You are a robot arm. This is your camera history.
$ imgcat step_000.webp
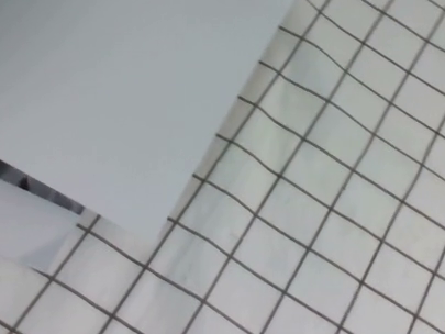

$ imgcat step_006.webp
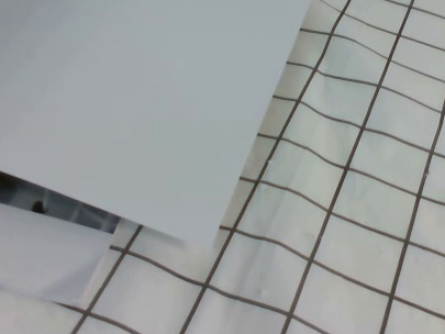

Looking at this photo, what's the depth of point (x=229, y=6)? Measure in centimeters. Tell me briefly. Point (x=229, y=6) has a depth from the camera of 48.0 centimetres.
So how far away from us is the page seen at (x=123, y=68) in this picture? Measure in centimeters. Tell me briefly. Along the camera's viewing axis, the page seen at (x=123, y=68) is 42.1 centimetres out.
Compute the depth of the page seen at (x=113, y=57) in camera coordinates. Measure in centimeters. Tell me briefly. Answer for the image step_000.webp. The camera is separated from the page seen at (x=113, y=57) by 49.6 centimetres.
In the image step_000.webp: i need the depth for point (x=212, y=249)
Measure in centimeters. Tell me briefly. Point (x=212, y=249) appears at a camera distance of 47.6 centimetres.
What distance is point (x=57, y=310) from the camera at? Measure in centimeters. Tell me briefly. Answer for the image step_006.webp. Looking through the camera, point (x=57, y=310) is about 33.2 centimetres away.
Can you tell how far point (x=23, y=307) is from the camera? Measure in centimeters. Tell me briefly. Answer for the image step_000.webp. The distance from the camera to point (x=23, y=307) is 43.7 centimetres.
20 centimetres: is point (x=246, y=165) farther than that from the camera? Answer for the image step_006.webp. Yes
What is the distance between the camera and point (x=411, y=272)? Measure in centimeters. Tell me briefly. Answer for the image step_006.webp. From where the picture was taken, point (x=411, y=272) is about 37.0 centimetres away.
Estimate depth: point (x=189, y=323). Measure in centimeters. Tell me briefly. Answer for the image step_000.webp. The estimated depth of point (x=189, y=323) from the camera is 45.4 centimetres.
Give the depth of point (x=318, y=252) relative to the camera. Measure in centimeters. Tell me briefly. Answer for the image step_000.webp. Relative to the camera, point (x=318, y=252) sits at a depth of 49.4 centimetres.
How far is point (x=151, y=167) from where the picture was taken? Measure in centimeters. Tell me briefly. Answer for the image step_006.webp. The camera sees point (x=151, y=167) at a depth of 37.5 centimetres.
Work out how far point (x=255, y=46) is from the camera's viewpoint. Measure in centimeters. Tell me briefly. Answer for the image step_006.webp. Seen from the camera, point (x=255, y=46) lies at a depth of 45.6 centimetres.
